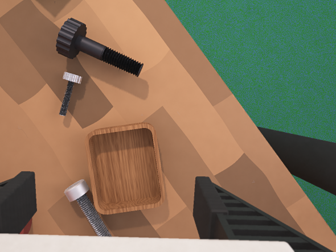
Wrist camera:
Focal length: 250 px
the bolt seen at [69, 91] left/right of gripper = Left.
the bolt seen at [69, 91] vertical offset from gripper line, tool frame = Up 2.0 cm.
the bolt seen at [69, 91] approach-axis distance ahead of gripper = 23.8 cm.
